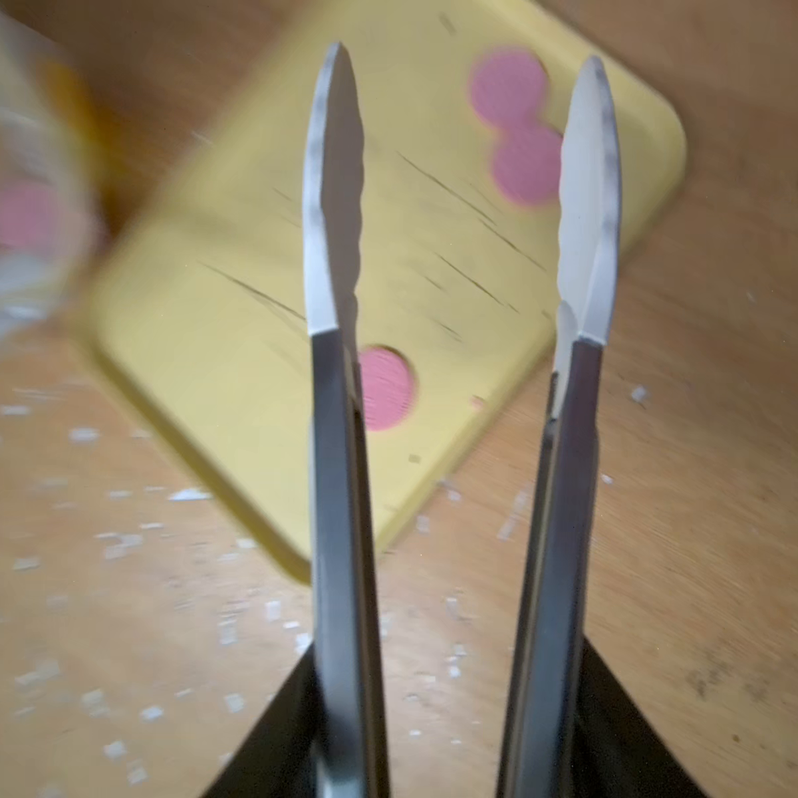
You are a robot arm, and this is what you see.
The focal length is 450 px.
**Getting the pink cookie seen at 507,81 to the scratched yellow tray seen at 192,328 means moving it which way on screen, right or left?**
left

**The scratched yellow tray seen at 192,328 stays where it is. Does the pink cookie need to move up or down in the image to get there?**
down

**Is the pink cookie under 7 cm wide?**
yes

